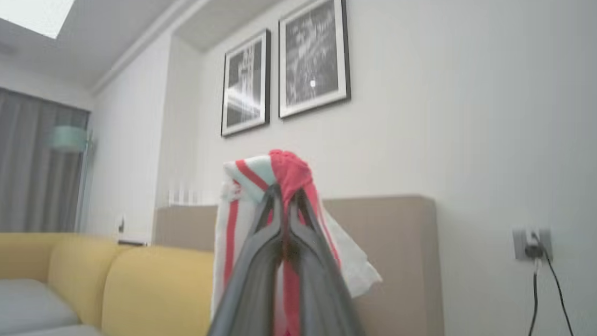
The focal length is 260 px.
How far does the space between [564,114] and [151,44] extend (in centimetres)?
198.2

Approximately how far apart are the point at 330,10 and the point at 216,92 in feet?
2.367

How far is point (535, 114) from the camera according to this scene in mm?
649

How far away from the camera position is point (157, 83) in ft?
4.893

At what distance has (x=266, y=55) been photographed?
3.975 feet

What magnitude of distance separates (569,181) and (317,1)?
39.80 inches

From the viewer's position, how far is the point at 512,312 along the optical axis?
2.007 feet

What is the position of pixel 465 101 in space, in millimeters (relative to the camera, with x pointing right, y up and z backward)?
(460, 185, -741)

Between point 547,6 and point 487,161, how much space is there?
42.1 centimetres

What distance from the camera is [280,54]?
115.8 cm

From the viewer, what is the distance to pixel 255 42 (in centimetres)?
127.0

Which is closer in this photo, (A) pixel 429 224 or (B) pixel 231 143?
(A) pixel 429 224

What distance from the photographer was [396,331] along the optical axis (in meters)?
0.649

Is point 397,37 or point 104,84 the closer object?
point 397,37

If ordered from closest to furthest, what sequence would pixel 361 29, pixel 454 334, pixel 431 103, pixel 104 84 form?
pixel 454 334, pixel 431 103, pixel 361 29, pixel 104 84

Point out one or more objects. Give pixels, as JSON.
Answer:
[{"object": "garment", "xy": [289, 173]}]

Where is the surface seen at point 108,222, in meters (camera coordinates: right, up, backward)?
(-1.234, -0.356, -1.600)

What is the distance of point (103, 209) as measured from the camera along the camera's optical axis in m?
1.675
